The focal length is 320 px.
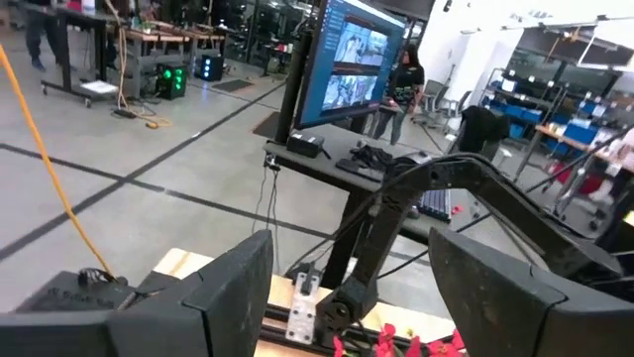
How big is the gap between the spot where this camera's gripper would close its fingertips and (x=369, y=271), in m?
0.462

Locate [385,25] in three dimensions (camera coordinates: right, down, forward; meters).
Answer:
(0.264, -0.624, 1.271)

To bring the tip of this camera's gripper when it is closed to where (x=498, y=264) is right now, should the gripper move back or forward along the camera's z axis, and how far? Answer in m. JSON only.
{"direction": "back", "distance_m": 0.034}

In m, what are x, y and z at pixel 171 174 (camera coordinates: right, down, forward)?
(-1.274, -0.069, 2.757)

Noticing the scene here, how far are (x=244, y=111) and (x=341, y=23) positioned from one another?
168.17 inches

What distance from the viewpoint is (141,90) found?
4.100 m

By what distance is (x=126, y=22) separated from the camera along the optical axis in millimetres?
3875

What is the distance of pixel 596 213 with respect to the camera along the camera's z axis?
3977mm

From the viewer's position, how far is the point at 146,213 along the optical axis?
2.212 meters

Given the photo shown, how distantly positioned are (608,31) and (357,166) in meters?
5.221

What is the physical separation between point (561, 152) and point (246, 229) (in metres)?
4.651

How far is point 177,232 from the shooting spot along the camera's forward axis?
6.942 feet

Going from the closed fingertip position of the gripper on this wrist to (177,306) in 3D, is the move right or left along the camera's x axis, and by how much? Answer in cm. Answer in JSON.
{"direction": "left", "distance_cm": 3.6}

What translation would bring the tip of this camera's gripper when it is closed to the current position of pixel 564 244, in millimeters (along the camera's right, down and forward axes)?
(279, 55, 266)

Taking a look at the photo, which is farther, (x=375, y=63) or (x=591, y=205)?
(x=591, y=205)

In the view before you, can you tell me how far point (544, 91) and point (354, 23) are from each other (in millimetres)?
5225

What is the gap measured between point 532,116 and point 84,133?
602.6 centimetres

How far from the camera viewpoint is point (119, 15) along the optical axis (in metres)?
3.877

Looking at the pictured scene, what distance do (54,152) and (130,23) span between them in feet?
7.170

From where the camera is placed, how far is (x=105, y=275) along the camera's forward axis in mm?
972

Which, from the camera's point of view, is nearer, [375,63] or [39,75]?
[375,63]

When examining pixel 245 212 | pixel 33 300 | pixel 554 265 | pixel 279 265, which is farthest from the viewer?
pixel 245 212

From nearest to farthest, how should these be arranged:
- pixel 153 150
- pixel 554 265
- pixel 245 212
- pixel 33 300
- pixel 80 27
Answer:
1. pixel 554 265
2. pixel 33 300
3. pixel 245 212
4. pixel 153 150
5. pixel 80 27

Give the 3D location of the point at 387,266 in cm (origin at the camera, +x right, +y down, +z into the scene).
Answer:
(49.9, 61.5, 234.0)

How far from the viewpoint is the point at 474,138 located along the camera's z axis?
3.725 metres

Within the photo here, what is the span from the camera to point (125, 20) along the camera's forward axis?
152.30 inches

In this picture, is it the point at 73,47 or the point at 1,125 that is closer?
the point at 1,125
